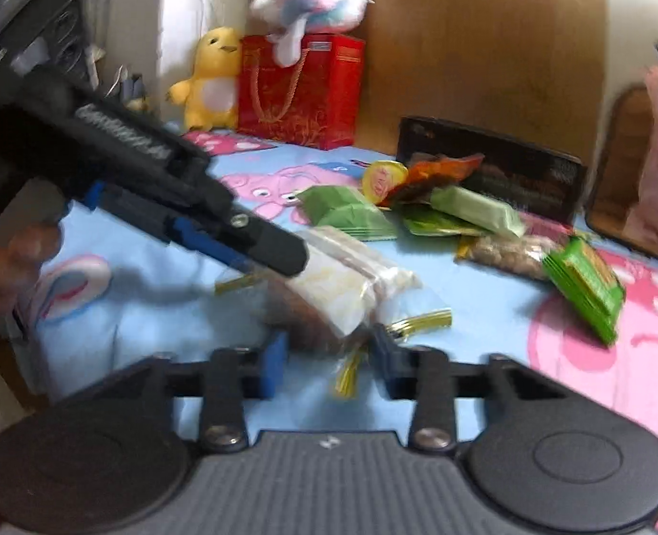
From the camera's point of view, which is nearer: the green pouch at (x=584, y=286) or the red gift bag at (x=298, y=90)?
The green pouch.
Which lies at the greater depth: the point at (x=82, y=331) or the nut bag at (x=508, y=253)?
The nut bag at (x=508, y=253).
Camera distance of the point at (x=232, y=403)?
68 millimetres.
